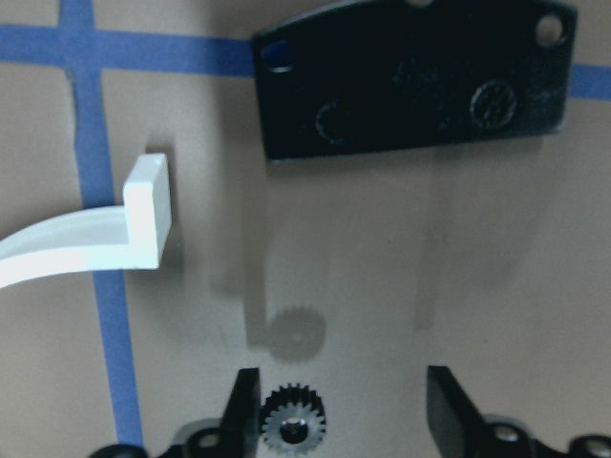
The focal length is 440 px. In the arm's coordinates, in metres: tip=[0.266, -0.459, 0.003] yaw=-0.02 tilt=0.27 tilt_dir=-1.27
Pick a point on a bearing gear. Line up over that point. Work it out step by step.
Bearing gear: at (293, 427)
Spot straight below the gripper: (337, 366)
Gap right in the image ≈ -0.018 m
Gap up in the image ≈ -0.005 m
Image right, in the arm's axes = (cos(yaw), sin(yaw)) = (cos(-0.02), sin(-0.02)) = (1.000, -0.020)
Image up, in the arm's axes = (-sin(yaw), cos(yaw)) = (0.020, 1.000)
Move = gap right * image right + gap up * image up = -0.018 * (1.000, -0.020) + (-0.005) * (0.020, 1.000) = (-0.018, -0.005) m
Target = tip + move = (0.266, -0.459) + (-0.018, -0.005) = (0.248, -0.464) m
Length of the move = sqrt((-0.018)^2 + (-0.005)^2) = 0.019 m
Lined up before moving (within 0.02 m)? 0.019 < 0.02, so yes
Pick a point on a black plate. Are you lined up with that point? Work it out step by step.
Black plate: at (411, 81)
Spot straight below the gripper: (337, 366)
Gap right in the image ≈ 0.018 m
Gap up in the image ≈ 0.105 m
Image right, in the arm's axes = (cos(yaw), sin(yaw)) = (cos(-0.02), sin(-0.02)) = (1.000, -0.020)
Image up, in the arm's axes = (-sin(yaw), cos(yaw)) = (0.020, 1.000)
Move = gap right * image right + gap up * image up = 0.018 * (1.000, -0.020) + 0.105 * (0.020, 1.000) = (0.020, 0.105) m
Target = tip + move = (0.266, -0.459) + (0.020, 0.105) = (0.286, -0.354) m
Length of the move = sqrt(0.020^2 + 0.105^2) = 0.107 m
Lined up (within 0.02 m)? 0.107 >= 0.02, so no
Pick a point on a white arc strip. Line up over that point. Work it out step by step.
White arc strip: at (94, 235)
Spot straight below the gripper: (337, 366)
Gap right in the image ≈ -0.071 m
Gap up in the image ≈ 0.068 m
Image right, in the arm's axes = (cos(yaw), sin(yaw)) = (cos(-0.02), sin(-0.02)) = (1.000, -0.020)
Image up, in the arm's axes = (-sin(yaw), cos(yaw)) = (0.020, 1.000)
Move = gap right * image right + gap up * image up = -0.071 * (1.000, -0.020) + 0.068 * (0.020, 1.000) = (-0.070, 0.069) m
Target = tip + move = (0.266, -0.459) + (-0.070, 0.069) = (0.196, -0.390) m
Length of the move = sqrt((-0.070)^2 + 0.069^2) = 0.098 m
Lined up before moving (within 0.02 m)? 0.098 >= 0.02, so no
